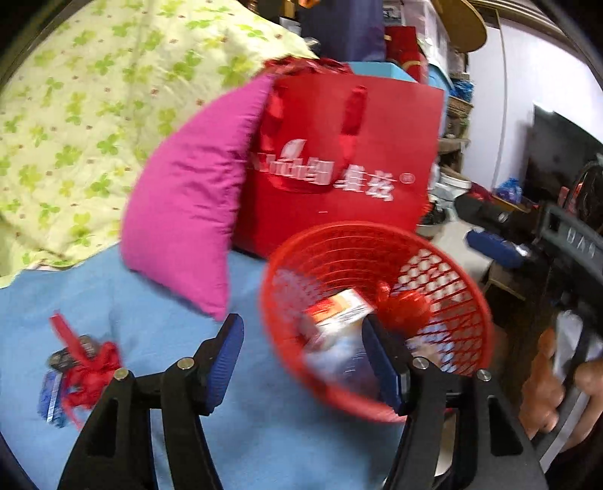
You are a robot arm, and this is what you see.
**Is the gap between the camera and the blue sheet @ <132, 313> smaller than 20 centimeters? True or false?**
false

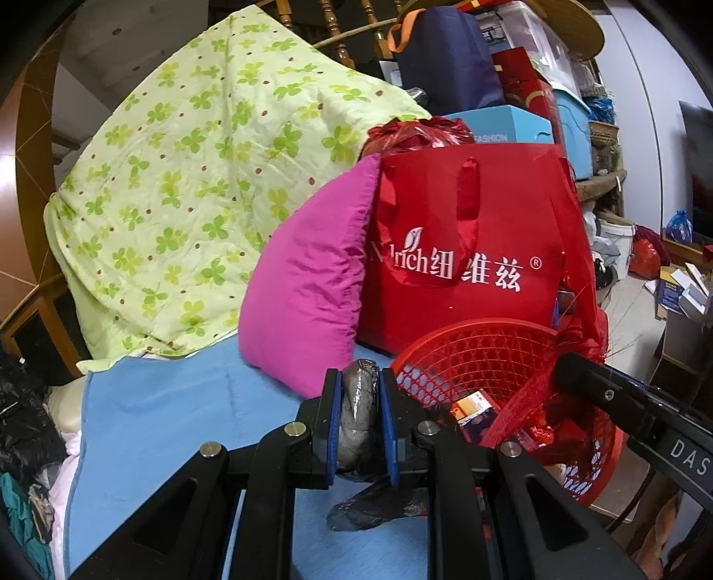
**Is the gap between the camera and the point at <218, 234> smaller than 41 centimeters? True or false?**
false

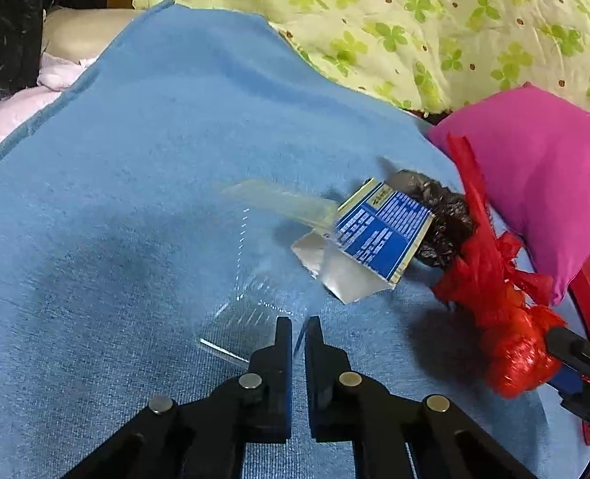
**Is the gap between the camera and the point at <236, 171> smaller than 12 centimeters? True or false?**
false

